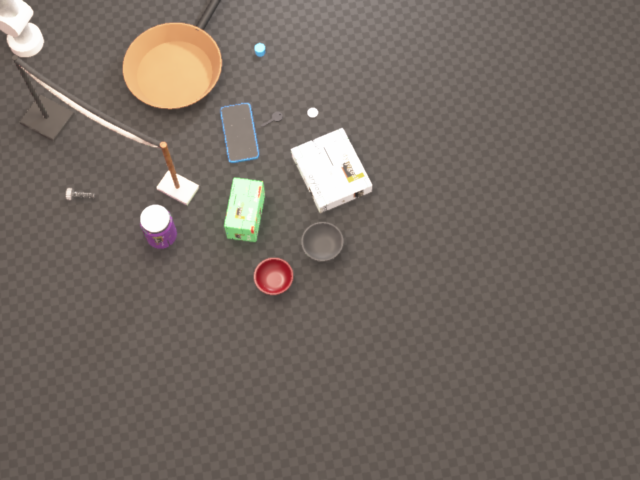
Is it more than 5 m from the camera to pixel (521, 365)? No.
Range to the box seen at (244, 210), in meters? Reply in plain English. Along the camera's viewing axis, the box seen at (244, 210) is 2.46 m out.
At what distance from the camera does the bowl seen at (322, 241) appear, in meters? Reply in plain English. The camera sees the bowl seen at (322, 241) at a depth of 2.50 m.
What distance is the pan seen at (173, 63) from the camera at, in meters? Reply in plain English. Relative to the camera, the pan seen at (173, 63) sits at a depth of 2.69 m.
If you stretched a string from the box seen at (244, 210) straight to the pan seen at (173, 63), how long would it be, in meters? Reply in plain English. A string stretched from the box seen at (244, 210) to the pan seen at (173, 63) would measure 0.47 m.
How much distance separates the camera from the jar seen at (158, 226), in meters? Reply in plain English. The distance from the camera to the jar seen at (158, 226) comes out to 2.42 m.
